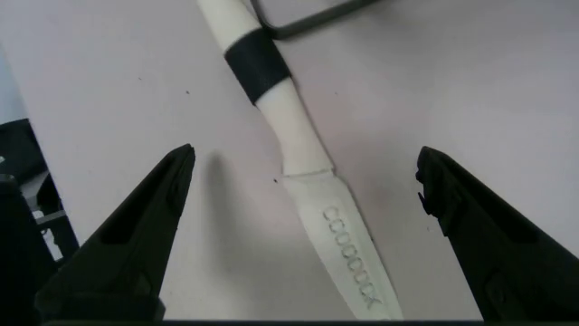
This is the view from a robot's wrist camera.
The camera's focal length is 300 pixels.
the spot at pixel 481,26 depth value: 5 in
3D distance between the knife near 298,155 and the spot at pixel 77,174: 4 in
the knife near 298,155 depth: 5 in
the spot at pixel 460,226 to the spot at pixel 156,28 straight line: 6 in
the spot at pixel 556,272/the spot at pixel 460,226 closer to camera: the spot at pixel 556,272
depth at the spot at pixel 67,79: 6 in
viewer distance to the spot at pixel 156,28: 5 in
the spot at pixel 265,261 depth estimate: 6 in
